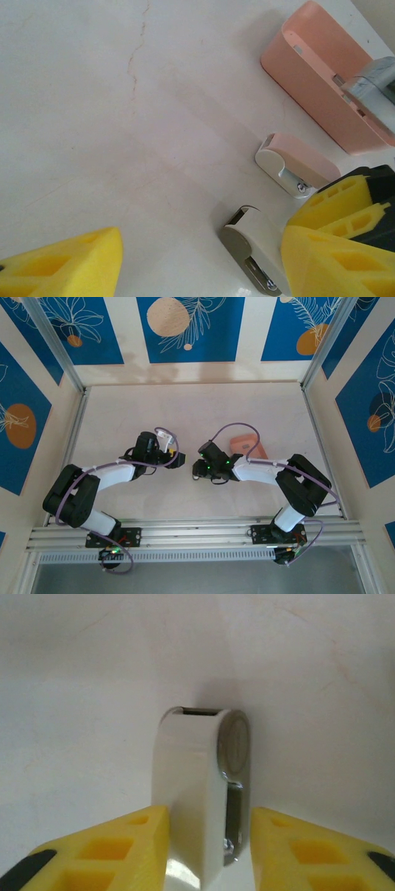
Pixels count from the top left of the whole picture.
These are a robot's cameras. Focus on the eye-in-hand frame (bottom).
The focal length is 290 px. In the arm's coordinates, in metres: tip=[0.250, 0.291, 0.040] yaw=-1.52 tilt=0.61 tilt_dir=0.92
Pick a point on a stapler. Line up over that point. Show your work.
Stapler: pixel (196, 776)
Spot straight below the gripper: (210, 820)
Offset right in the picture: about -0.002 m
Offset up in the picture: about 0.015 m
Picture right, in the arm's axes = (cos(yaw), sin(yaw)) = (cos(-1.52), sin(-1.52)) = (0.051, -0.999)
Picture up, in the arm's axes = (-sin(yaw), cos(yaw)) = (0.999, 0.051)
Move = offset right * picture right + offset up * picture up = -0.002 * (0.051, -0.999) + 0.015 * (0.999, 0.051) = (0.015, 0.003) m
Goal = tip + move = (0.250, 0.291) + (0.015, 0.003) = (0.265, 0.294) m
Distance to move = sqrt(0.015^2 + 0.003^2) = 0.015 m
Lined up before the move (within 0.02 m)? 0.015 < 0.02, so yes
